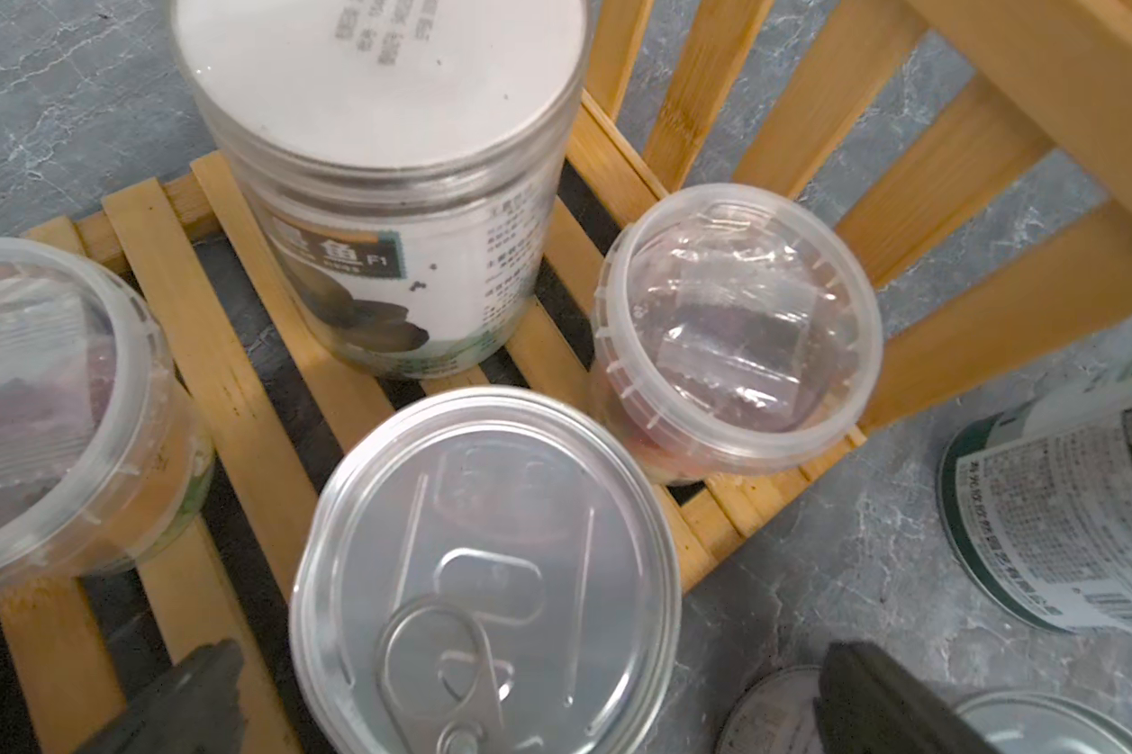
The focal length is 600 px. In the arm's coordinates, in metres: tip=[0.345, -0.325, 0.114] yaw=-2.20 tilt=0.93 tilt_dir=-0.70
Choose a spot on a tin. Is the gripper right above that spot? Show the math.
Tin: at (488, 592)
Going straight down, the gripper lands at: (512, 678)
Gap right in the image ≈ -0.005 m
Gap up in the image ≈ 0.014 m
Image right, in the arm's axes = (cos(yaw), sin(yaw)) = (cos(-2.20), sin(-2.20)) = (-0.589, -0.808)
Image up, in the arm's axes = (-sin(yaw), cos(yaw)) = (0.808, -0.589)
Move = gap right × image right + gap up × image up = -0.005 × (-0.589, -0.808) + 0.014 × (0.808, -0.589) = (0.014, -0.004) m
Target = tip + move = (0.345, -0.325) + (0.014, -0.004) = (0.359, -0.329) m
Distance to move = √(0.014² + (-0.004)²) = 0.015 m
Lined up (within 0.02 m)? 0.015 < 0.02, so yes
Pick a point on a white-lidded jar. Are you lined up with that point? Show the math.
White-lidded jar: at (380, 4)
Going straight down, the gripper lands at: (512, 678)
Gap right in the image ≈ -0.033 m
Gap up in the image ≈ 0.116 m
Image right, in the arm's axes = (cos(yaw), sin(yaw)) = (cos(-2.20), sin(-2.20)) = (-0.589, -0.808)
Image up, in the arm's axes = (-sin(yaw), cos(yaw)) = (0.808, -0.589)
Move = gap right × image right + gap up × image up = -0.033 × (-0.589, -0.808) + 0.116 × (0.808, -0.589) = (0.113, -0.042) m
Target = tip + move = (0.345, -0.325) + (0.113, -0.042) = (0.458, -0.367) m
Distance to move = √(0.113² + (-0.042)²) = 0.121 m
Lined up (within 0.02 m)? 0.121 ≥ 0.02, so no
